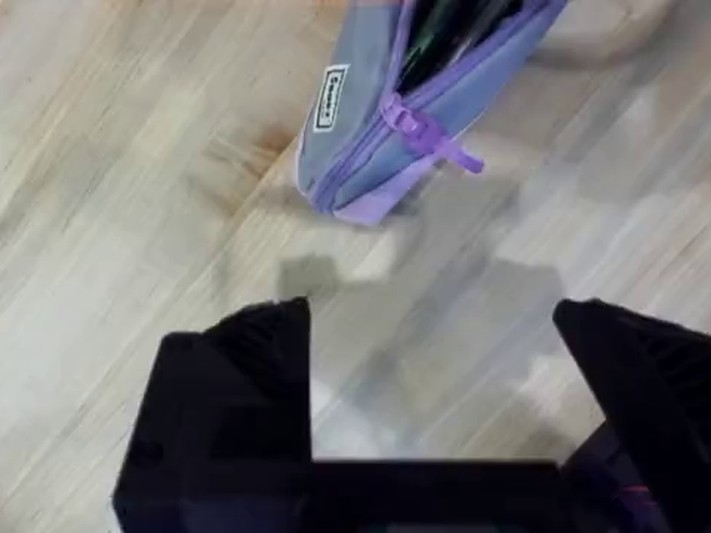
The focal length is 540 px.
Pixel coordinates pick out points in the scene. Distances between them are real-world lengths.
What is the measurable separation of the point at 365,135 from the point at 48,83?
251mm

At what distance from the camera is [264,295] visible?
0.382 m

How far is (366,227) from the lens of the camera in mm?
378

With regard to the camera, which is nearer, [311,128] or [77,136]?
[311,128]

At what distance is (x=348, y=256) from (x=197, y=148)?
13.2cm

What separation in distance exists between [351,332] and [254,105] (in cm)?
17.4

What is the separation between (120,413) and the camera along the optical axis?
391 millimetres

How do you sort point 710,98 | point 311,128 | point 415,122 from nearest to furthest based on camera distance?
point 415,122
point 311,128
point 710,98

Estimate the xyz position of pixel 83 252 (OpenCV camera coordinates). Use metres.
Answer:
(-0.201, -0.010, 0.383)

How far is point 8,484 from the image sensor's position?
0.397m

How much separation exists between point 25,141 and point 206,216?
0.146m

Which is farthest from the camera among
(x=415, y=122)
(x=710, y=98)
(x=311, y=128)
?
(x=710, y=98)

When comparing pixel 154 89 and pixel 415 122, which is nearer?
pixel 415 122

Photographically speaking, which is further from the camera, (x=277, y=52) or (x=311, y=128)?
(x=277, y=52)

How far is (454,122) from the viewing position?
296 millimetres

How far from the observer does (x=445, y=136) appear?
29.4 centimetres

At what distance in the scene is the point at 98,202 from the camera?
381 mm

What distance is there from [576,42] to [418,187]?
5.42 inches

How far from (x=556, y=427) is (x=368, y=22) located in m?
0.291

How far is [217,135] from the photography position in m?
0.376

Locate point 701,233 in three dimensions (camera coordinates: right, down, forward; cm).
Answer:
(22.6, -2.2, 37.5)

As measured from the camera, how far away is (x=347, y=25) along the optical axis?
313 millimetres

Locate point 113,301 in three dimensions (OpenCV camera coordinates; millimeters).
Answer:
(-179, 26, 385)
